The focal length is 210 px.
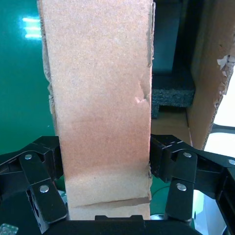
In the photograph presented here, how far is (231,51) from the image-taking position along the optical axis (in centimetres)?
33.1

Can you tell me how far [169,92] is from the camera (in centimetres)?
49.8

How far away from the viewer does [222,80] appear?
353mm

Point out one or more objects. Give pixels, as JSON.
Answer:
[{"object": "box", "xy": [102, 98]}]

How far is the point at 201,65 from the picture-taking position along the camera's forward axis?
0.47 meters

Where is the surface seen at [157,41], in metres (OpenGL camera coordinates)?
(0.092, 0.178, -0.519)

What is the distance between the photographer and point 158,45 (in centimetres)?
52.2

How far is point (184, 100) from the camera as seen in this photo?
0.50m

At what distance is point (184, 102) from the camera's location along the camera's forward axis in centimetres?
49.9

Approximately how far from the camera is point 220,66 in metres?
0.37
